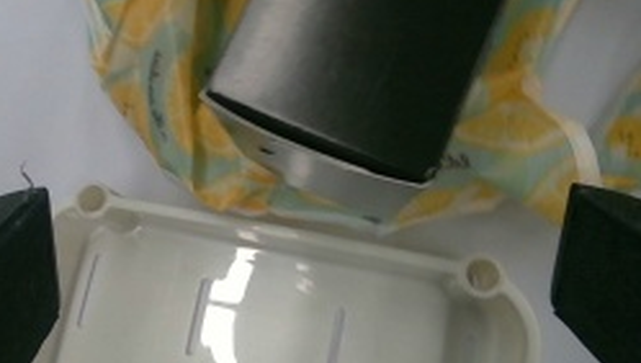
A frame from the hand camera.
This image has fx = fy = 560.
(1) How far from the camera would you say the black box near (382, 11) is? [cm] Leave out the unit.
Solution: 11.4
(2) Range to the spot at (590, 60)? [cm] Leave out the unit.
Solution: 27.5
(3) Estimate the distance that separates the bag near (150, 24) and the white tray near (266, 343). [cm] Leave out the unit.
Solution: 14.5
